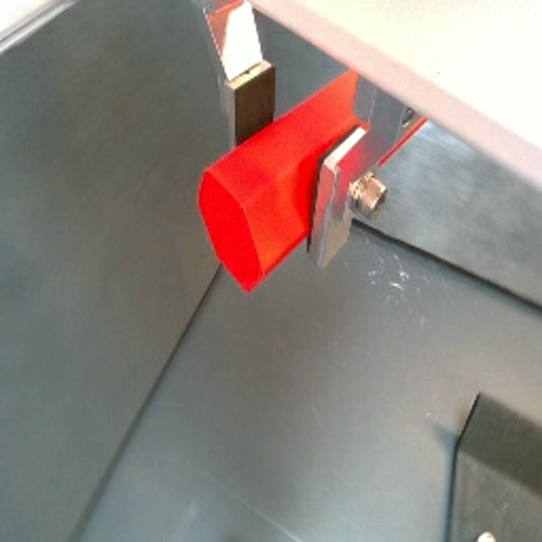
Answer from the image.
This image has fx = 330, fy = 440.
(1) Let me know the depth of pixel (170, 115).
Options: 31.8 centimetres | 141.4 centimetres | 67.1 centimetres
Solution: 31.8 centimetres
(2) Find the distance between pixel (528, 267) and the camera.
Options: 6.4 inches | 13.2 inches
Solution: 13.2 inches
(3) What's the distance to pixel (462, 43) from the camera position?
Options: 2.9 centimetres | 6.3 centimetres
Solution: 6.3 centimetres
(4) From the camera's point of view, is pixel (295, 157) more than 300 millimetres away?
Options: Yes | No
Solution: No
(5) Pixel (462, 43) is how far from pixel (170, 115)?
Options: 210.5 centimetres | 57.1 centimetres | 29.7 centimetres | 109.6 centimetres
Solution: 29.7 centimetres
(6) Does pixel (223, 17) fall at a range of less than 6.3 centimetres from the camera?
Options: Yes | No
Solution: No
